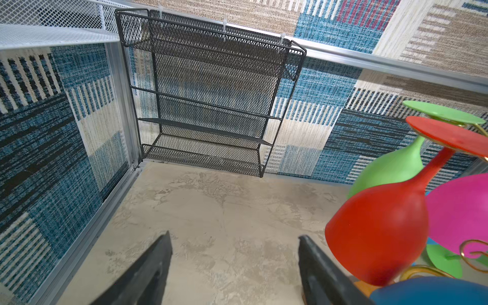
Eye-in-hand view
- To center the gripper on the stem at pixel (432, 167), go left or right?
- Right.
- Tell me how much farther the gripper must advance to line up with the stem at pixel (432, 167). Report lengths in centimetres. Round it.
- 7 centimetres.
